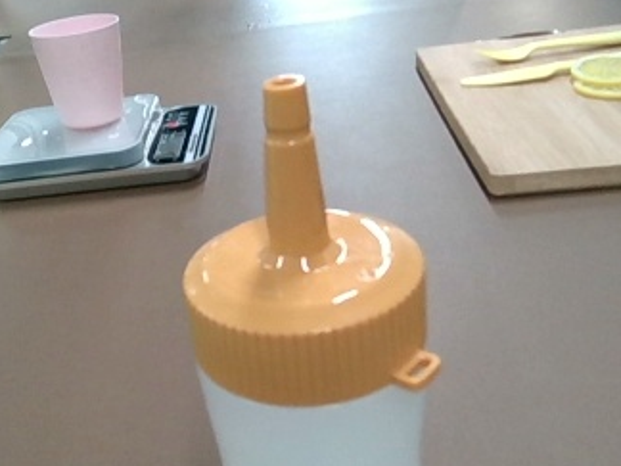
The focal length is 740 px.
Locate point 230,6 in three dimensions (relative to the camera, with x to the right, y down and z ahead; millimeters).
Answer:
(-131, -364, 1202)

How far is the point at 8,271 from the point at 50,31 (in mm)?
237

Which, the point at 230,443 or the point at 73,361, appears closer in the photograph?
the point at 230,443

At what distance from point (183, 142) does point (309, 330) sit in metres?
0.50

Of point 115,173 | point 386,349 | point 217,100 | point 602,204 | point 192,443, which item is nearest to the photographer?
point 386,349

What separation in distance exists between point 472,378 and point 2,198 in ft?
1.38

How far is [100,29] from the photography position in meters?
0.59

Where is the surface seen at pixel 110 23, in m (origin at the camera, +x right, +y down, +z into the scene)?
(-0.173, -0.180, 0.626)

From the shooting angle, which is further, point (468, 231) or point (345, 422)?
point (468, 231)

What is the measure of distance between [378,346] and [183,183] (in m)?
0.47

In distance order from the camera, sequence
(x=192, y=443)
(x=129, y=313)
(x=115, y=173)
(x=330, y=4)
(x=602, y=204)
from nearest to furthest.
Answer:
(x=192, y=443), (x=129, y=313), (x=602, y=204), (x=115, y=173), (x=330, y=4)

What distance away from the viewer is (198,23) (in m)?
1.12

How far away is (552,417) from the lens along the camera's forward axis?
1.119ft

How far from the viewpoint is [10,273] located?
493 mm

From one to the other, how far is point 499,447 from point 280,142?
8.81 inches

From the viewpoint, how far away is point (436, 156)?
0.60 metres

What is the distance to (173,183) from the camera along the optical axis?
60.2 cm

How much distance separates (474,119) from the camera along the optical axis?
0.62 m

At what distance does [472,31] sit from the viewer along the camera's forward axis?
2.986ft

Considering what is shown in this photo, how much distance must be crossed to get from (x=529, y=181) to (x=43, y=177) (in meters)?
0.37

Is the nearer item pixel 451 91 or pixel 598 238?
pixel 598 238

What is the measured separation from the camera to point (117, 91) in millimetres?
631

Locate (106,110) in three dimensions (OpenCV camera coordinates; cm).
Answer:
(-17.6, -10.6, 62.4)
